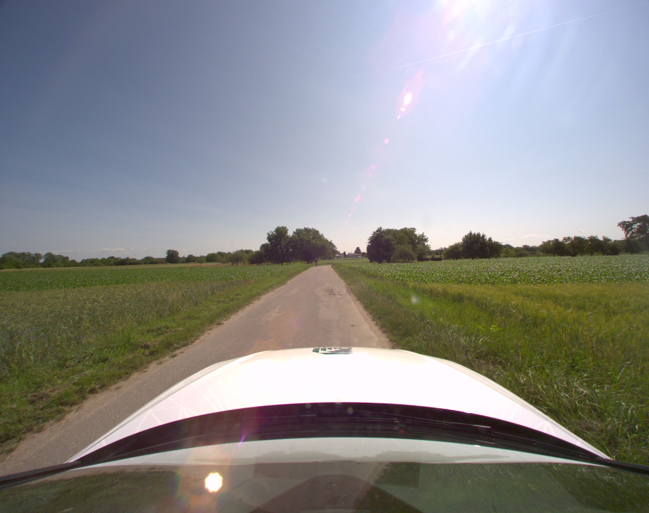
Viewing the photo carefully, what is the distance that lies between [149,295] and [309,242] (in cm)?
6930

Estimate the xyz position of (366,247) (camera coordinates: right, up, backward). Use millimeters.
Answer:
(10775, 2218, -69481)

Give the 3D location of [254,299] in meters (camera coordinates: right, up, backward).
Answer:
(-2.85, -1.66, -9.25)

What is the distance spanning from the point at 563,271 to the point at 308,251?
204ft

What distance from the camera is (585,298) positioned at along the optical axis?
7.60m

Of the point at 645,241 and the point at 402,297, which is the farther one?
the point at 645,241

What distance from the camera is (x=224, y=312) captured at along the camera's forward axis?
6801 mm

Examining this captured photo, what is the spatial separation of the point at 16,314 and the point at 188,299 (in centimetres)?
381

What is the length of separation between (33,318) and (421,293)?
10.5 metres

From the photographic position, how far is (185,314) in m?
6.46

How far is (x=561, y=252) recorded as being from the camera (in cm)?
7731

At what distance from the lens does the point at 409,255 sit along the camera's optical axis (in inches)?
2305

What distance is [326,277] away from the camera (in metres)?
18.2

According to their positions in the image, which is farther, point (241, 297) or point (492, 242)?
point (492, 242)

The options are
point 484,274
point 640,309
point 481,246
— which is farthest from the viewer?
point 481,246

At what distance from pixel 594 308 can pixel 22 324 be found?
12.9 metres

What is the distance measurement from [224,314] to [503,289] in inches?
406

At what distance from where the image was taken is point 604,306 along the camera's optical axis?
6.57 metres

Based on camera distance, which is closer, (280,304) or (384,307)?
(384,307)

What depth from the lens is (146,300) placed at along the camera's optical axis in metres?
7.51

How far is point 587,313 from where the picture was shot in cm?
574

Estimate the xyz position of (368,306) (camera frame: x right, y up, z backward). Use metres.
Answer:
(1.13, -1.45, -6.95)

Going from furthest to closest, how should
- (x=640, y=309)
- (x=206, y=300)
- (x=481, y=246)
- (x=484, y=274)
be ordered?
(x=481, y=246) > (x=484, y=274) > (x=206, y=300) > (x=640, y=309)
